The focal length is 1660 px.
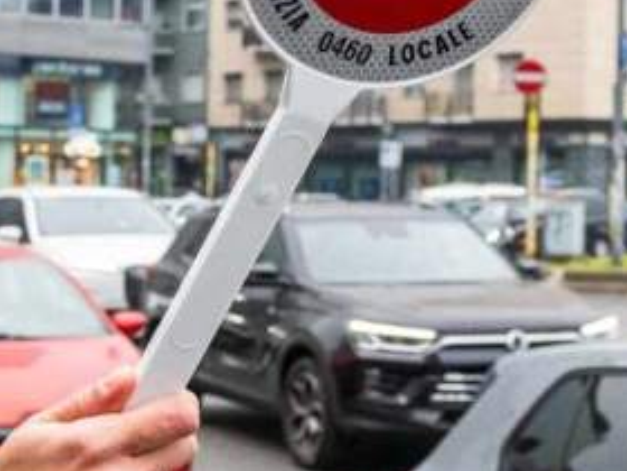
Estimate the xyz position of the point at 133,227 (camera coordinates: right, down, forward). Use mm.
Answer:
(-2052, -88, 18861)

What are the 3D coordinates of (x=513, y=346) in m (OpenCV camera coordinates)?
(1.20, 0.67, 10.20)

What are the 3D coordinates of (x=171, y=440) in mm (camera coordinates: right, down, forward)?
(-115, 165, 1339)

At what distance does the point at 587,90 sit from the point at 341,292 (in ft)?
147

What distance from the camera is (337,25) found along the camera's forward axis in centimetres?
145

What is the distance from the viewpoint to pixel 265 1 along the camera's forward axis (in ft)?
4.75

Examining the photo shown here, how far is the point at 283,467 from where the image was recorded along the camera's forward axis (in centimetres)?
1027

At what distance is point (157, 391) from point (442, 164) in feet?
196

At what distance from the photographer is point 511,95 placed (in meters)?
56.7

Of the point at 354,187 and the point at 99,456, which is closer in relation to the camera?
the point at 99,456

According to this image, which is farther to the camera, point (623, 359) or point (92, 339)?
point (92, 339)

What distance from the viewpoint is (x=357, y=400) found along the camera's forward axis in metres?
9.95

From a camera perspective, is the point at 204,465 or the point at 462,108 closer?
the point at 204,465

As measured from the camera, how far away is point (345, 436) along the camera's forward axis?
10.1m

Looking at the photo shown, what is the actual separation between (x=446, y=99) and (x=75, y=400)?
192 ft

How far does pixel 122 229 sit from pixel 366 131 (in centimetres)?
4562

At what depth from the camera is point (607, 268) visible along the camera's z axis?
91.5 ft

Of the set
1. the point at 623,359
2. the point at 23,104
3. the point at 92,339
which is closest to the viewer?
the point at 623,359

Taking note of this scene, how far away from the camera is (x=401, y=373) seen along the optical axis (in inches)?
391

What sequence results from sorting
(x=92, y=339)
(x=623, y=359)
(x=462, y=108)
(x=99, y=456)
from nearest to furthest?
(x=99, y=456), (x=623, y=359), (x=92, y=339), (x=462, y=108)

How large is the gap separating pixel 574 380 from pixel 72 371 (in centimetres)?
373

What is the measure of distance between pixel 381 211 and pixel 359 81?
10511mm

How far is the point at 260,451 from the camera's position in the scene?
10.9 m
